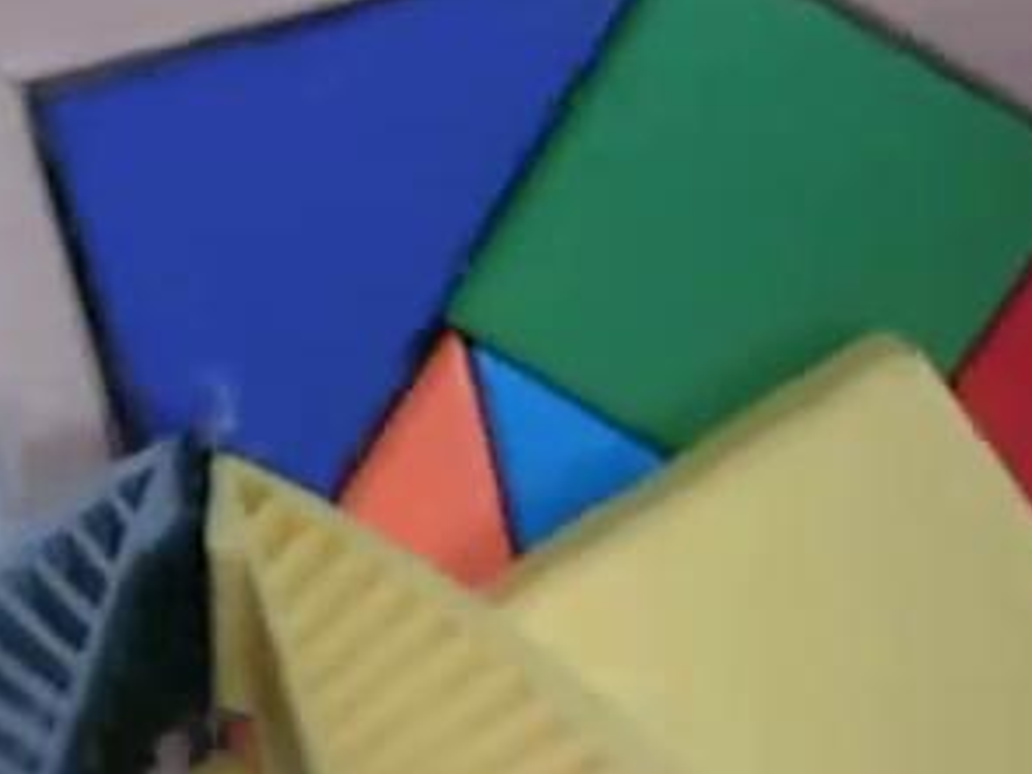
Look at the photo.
Does the green square measure less than 5 cm from side to side? Answer: Yes.
Give the depth of the small orange triangle at pixel (407, 467) relative to the camera. Answer: 12.2 cm.
Tell me how far into the scene the yellow triangle at pixel (967, 674) sits, measured from the camera. Answer: 11.2 cm.
Guess how far the green square is from the lens. Answer: 11.7 cm.
